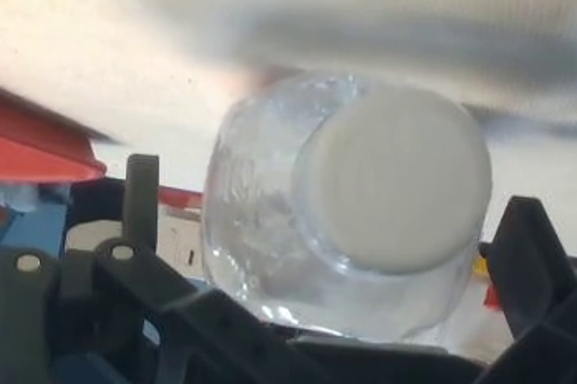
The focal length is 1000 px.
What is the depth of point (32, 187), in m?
2.197
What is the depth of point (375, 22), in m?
0.183
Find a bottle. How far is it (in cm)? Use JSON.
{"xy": [350, 182], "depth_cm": 17.0}
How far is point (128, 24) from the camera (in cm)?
22.4
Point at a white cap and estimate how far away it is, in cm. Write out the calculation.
Location: (395, 171)
Opposite edges: (314, 227), (481, 136)
Size in pixels = √((481 - 314)² + (227 - 136)²) = 190 px
Physical size ≈ 3.1 cm
Distance = focal length · physical size / size in pixels = 1000 · 3.1 / 190 = 16.3 cm
